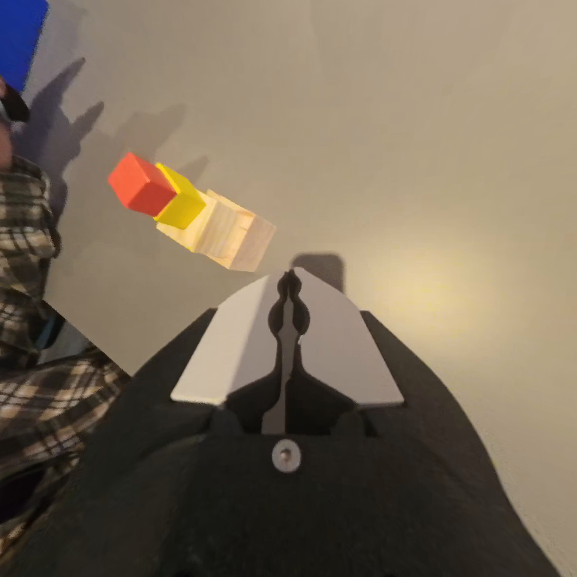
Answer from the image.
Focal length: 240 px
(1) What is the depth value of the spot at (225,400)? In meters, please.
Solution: It's about 0.063 meters away.
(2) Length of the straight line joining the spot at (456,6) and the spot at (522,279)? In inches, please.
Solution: Close to 8.7 inches.
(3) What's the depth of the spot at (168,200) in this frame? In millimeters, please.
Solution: Close to 140 millimeters.
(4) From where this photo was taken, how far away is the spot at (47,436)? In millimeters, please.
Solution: 287 millimeters or so.
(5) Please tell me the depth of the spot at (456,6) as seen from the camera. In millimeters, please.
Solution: Maybe 192 millimeters.
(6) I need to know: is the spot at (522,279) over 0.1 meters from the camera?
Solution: yep
